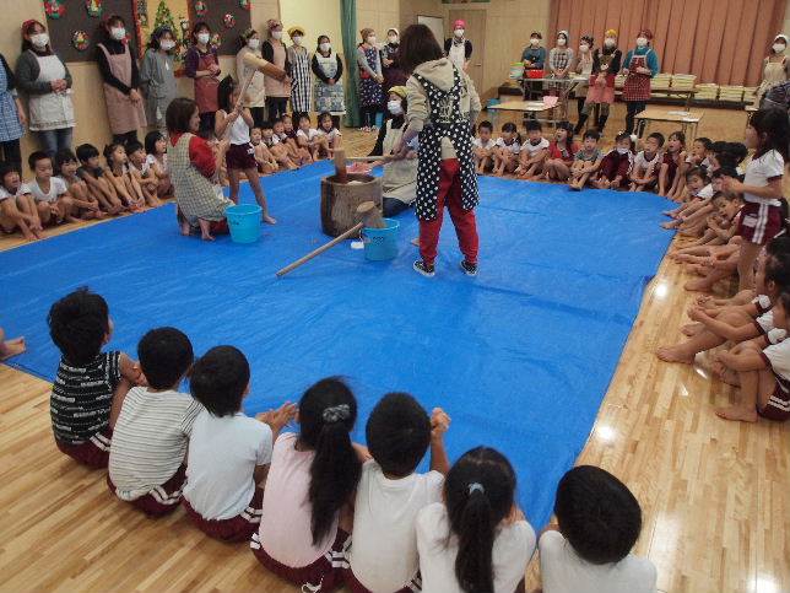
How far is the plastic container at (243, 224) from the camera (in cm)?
427.0
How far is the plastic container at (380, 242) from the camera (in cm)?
393.4
